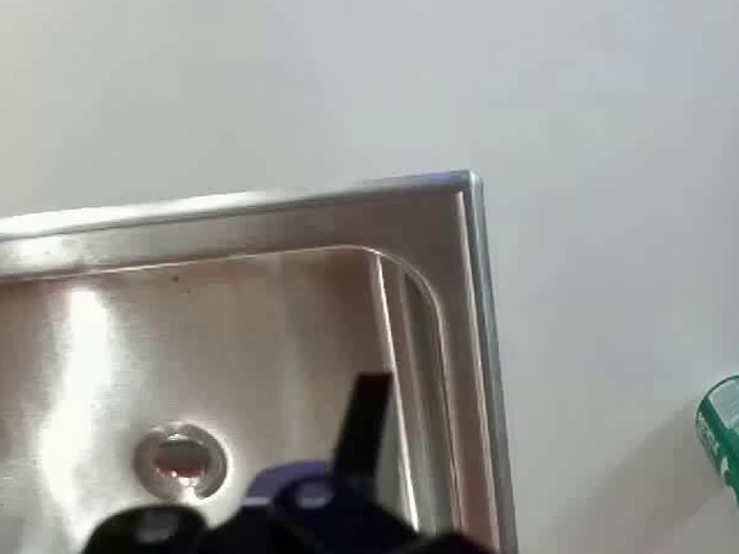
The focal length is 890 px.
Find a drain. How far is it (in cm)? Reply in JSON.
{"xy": [182, 460], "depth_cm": 62.1}
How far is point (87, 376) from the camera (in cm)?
59.8
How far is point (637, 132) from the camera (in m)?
0.461
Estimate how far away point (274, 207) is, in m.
0.466
